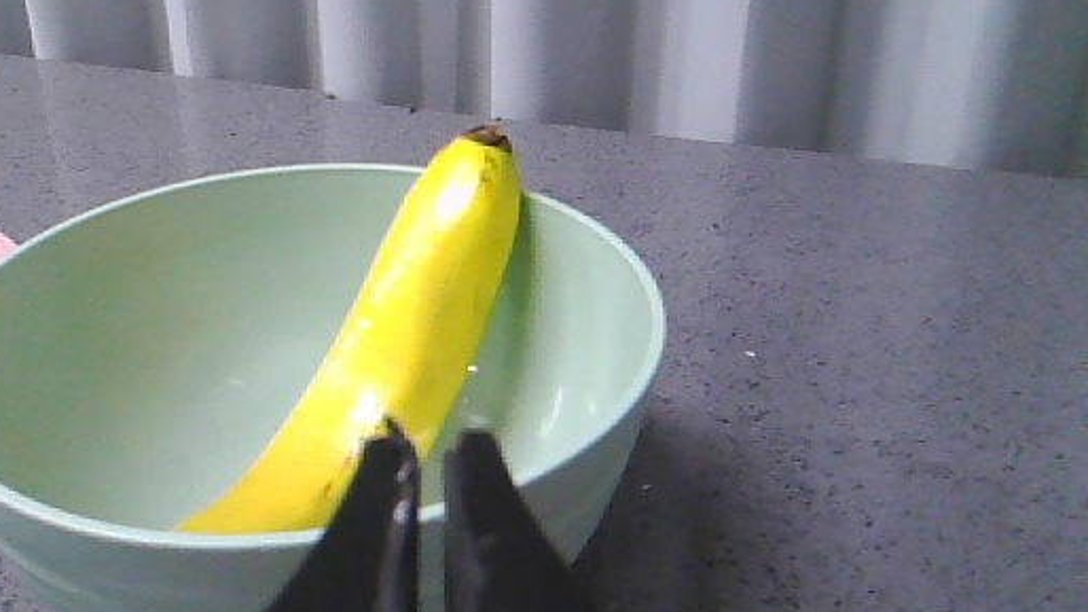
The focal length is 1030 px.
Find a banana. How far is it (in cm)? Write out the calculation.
Pixel: (403, 348)
Opposite edges: (341, 329), (451, 404)
Apparent span = sqrt((451 - 341)**2 + (404 - 329)**2) = 133 px
Physical span ~ 4.1 cm
Depth = focal length * physical span / apparent span = 1030 * 4.1 / 133 = 31.8 cm
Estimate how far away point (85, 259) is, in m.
0.34
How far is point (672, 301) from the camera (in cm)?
47.0
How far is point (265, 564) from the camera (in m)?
0.20
